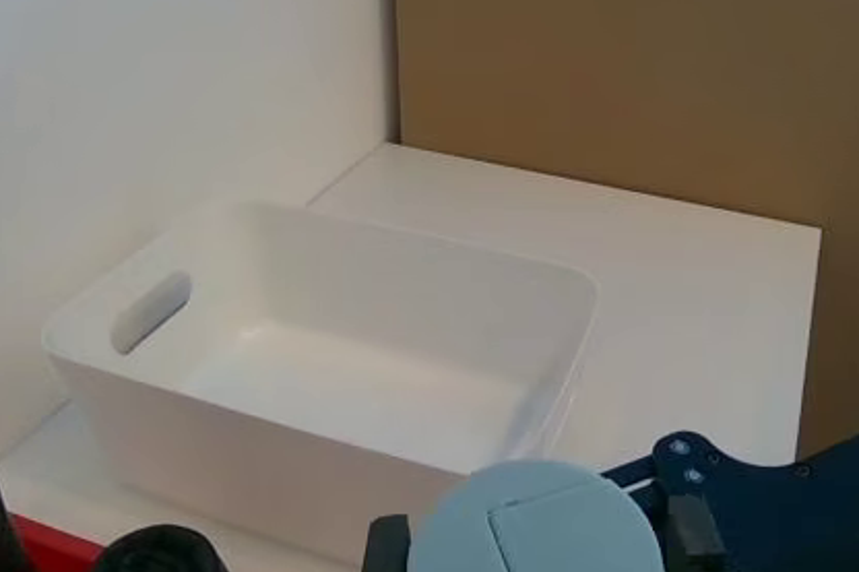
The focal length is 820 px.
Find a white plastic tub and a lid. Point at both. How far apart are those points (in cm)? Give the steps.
White plastic tub: at (294, 374), depth ≈ 60.8 cm
Lid: at (533, 562), depth ≈ 16.4 cm
Offset across the image ≈ 16.6 cm
Depth offset = 60.8 - 16.4 = 44.4 cm
Total distance = √(offset across the image² + depth offset²) = √(16.6² + 44.4²) = 47.4 cm
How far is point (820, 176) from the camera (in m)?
0.792
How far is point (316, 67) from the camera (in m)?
0.790
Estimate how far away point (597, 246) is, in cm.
77.5
